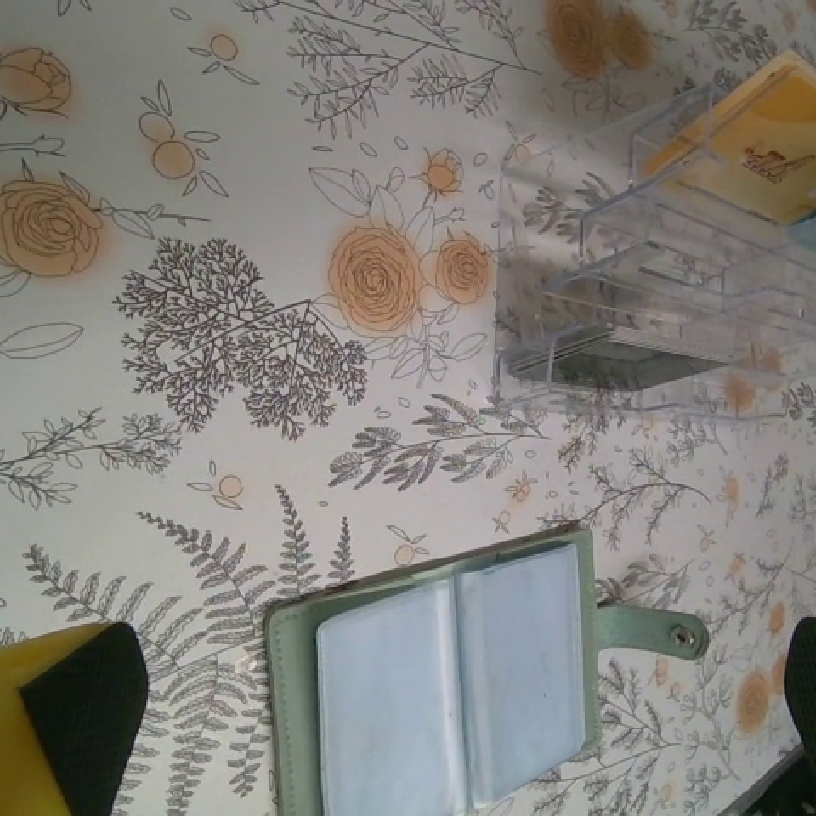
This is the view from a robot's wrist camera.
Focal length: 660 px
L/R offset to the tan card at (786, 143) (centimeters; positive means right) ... 11
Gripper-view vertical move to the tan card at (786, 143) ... up
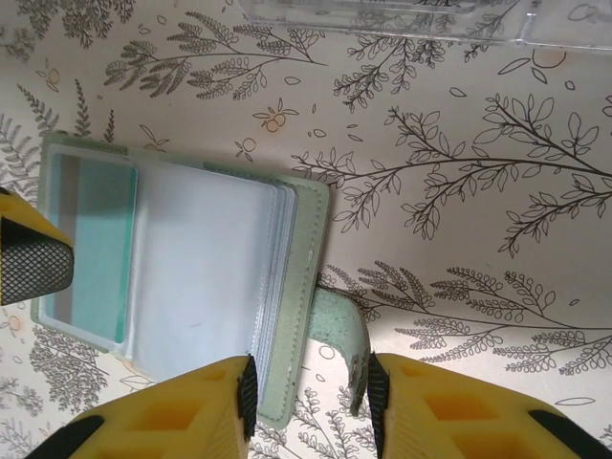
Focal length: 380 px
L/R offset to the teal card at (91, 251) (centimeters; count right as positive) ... -11
